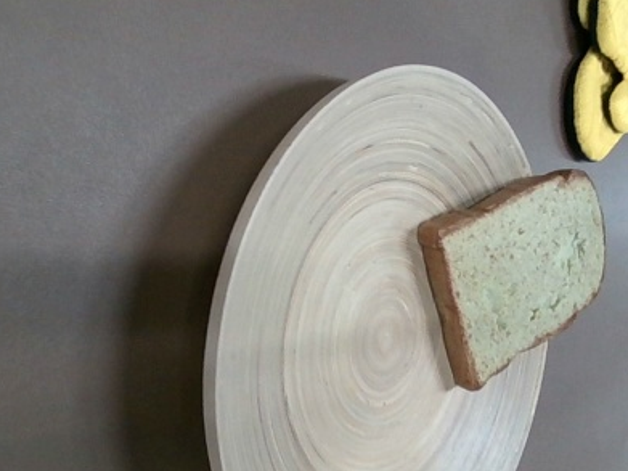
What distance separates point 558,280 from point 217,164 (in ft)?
0.855

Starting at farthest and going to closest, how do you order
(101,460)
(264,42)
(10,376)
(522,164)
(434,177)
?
(522,164) → (434,177) → (264,42) → (101,460) → (10,376)

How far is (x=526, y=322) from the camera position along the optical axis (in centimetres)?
41.7

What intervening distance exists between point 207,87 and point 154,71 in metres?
0.028

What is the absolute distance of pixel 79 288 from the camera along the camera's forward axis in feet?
0.792

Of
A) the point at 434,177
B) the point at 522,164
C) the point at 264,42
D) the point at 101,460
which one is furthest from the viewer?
the point at 522,164

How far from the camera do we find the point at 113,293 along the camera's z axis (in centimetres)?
25.2

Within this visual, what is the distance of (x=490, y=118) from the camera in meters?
0.386

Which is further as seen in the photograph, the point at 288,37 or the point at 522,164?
the point at 522,164

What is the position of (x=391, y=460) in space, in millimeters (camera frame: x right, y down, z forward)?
(47, 136, 369)

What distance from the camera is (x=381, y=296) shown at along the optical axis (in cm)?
36.1

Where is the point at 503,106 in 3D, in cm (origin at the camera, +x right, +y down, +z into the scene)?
(14.6, -9.8, 48.6)

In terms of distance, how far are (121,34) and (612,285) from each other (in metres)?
0.598

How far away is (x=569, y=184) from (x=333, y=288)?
194 millimetres

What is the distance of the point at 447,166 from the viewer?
38.2 cm

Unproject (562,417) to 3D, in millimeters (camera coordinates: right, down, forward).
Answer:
(241, 176, 592)

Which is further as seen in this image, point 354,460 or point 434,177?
point 434,177

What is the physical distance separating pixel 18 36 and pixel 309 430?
0.720ft

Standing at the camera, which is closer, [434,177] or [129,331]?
[129,331]

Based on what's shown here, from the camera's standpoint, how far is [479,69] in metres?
0.459

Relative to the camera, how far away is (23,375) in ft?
0.737

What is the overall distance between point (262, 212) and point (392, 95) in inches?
4.23

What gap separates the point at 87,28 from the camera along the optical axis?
0.242m
